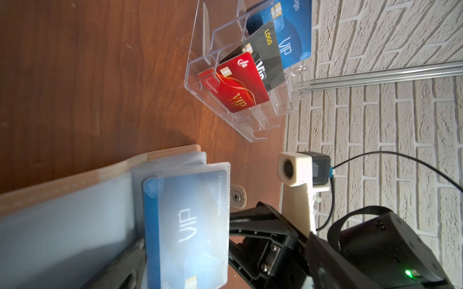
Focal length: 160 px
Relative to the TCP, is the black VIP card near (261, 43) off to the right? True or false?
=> True
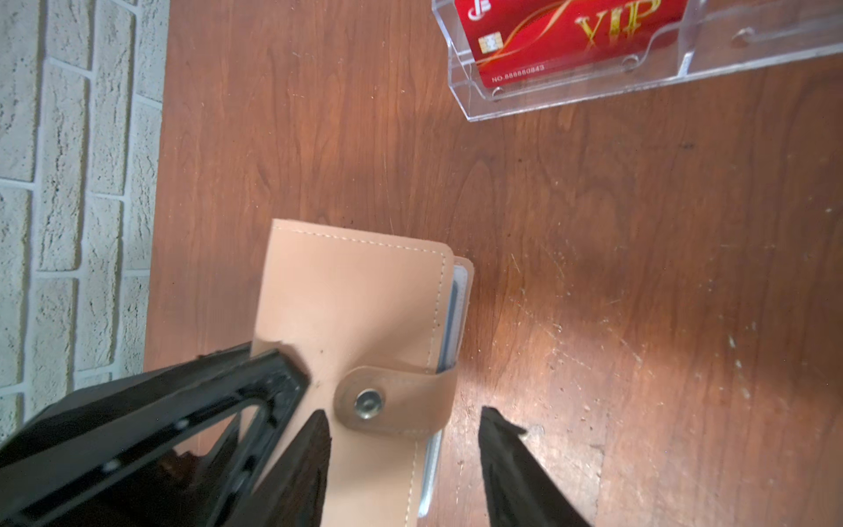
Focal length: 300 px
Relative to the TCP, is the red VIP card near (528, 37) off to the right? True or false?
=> True
